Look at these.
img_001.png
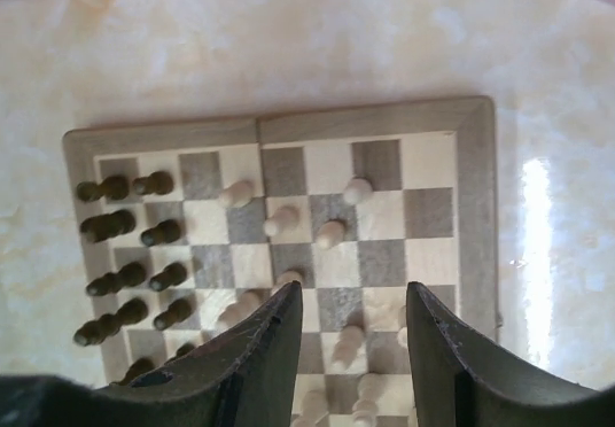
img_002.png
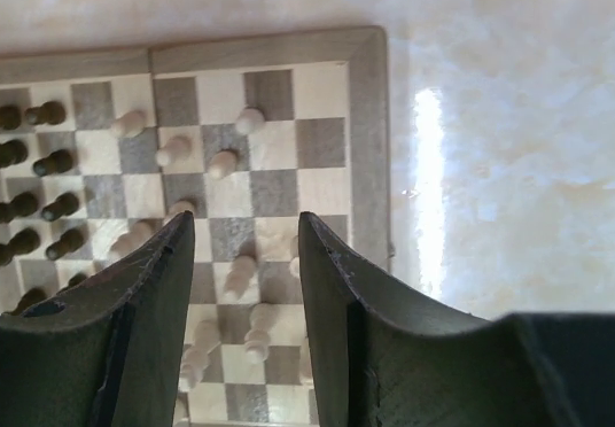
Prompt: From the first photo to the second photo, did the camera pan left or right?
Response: Right.

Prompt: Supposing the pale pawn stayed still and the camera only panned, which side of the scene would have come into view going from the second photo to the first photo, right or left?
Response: Left.

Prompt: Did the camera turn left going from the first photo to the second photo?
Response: No.

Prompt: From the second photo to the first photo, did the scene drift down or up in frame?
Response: Down.

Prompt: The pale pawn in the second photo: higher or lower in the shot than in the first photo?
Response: Higher.

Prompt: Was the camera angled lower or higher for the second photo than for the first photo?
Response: Lower.

